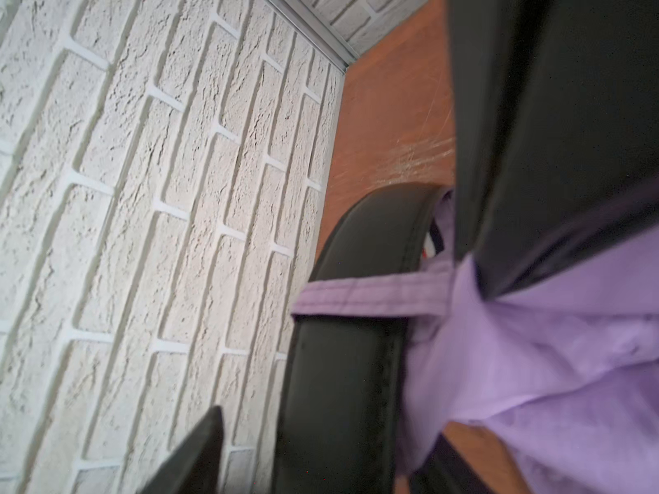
[request] Can you tell if pixel (x=164, y=175) is closer to the camera than pixel (x=33, y=222)? Write 1 for yes and 0 for no.
[reply] 0
[request] what depth is pixel (x=68, y=160) at
(Unit: metres)
[reply] ~0.316 m.
[request] Is it pixel (x=200, y=146) or pixel (x=383, y=60) that's closer to the camera?
[reply] Pixel (x=200, y=146).
[request] Tell me how far into the scene pixel (x=311, y=98) sits, measured from the camera. (Unit: metres)
[reply] ~0.571 m.
[request] Pixel (x=186, y=389) is how far from the camera (metres)?
[reply] ~0.380 m.
